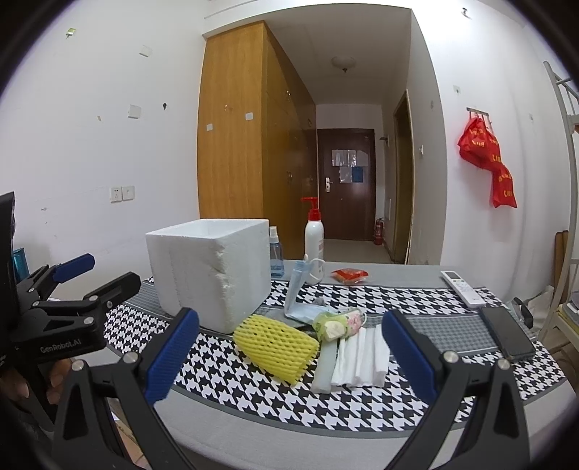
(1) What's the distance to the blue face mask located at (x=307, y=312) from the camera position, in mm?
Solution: approximately 354 mm
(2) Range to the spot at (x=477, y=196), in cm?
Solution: approximately 104.1 cm
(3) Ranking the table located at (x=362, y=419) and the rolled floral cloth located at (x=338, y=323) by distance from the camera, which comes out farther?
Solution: the rolled floral cloth
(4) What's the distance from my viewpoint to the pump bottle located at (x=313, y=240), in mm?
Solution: approximately 490 mm
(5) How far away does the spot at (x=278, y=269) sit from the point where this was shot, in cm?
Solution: approximately 57.2 cm
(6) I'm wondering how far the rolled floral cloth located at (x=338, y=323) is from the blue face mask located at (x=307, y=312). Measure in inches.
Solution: approximately 2.7 in
